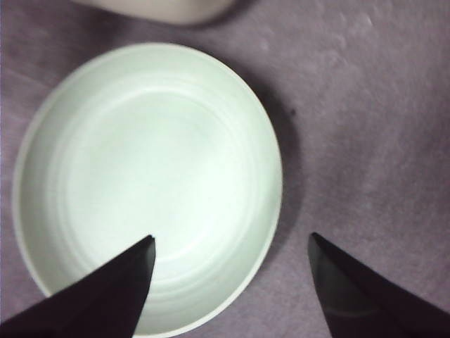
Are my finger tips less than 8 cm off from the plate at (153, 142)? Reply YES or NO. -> NO
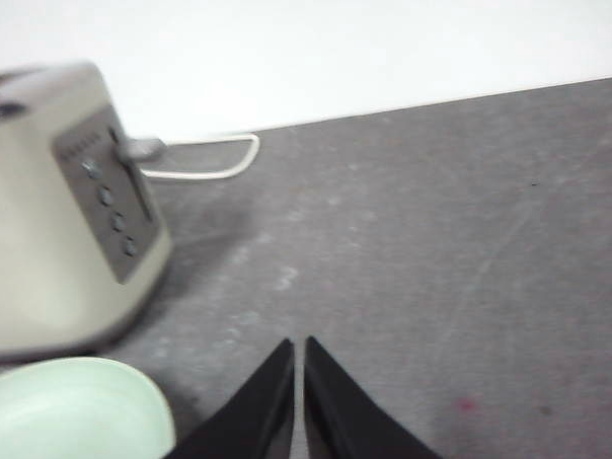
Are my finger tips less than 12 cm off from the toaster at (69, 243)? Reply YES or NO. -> NO
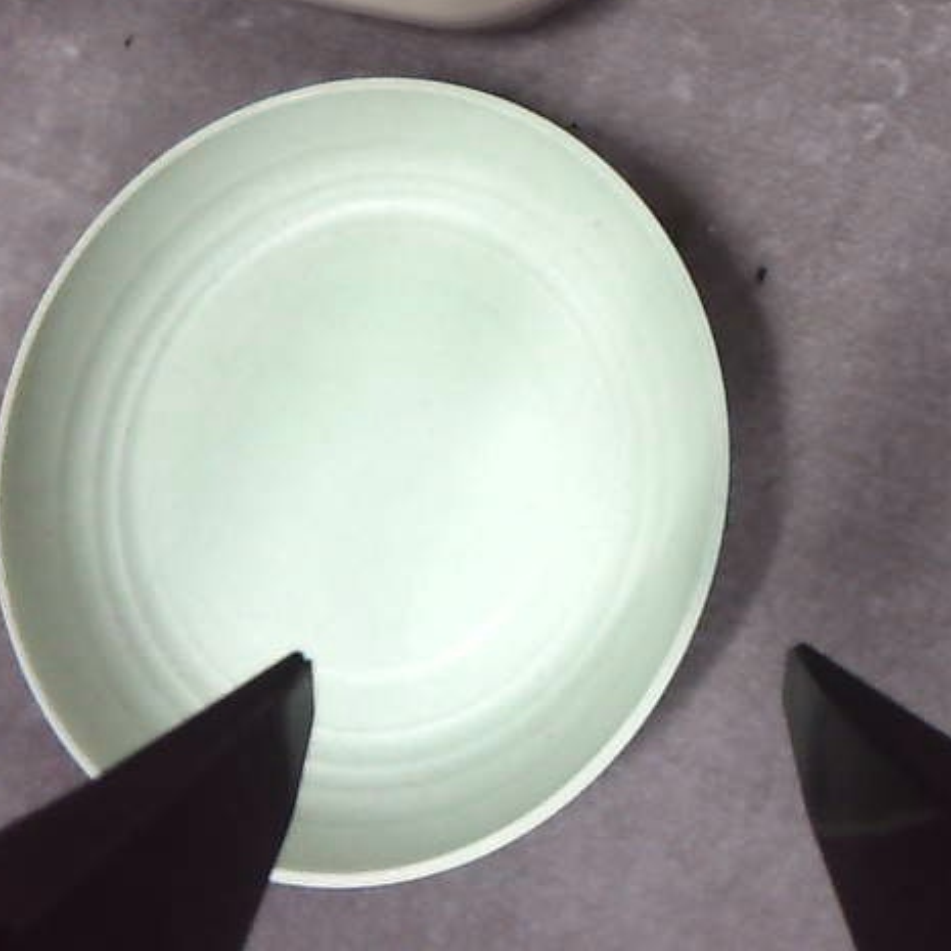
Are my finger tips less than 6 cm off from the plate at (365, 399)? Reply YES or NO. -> NO
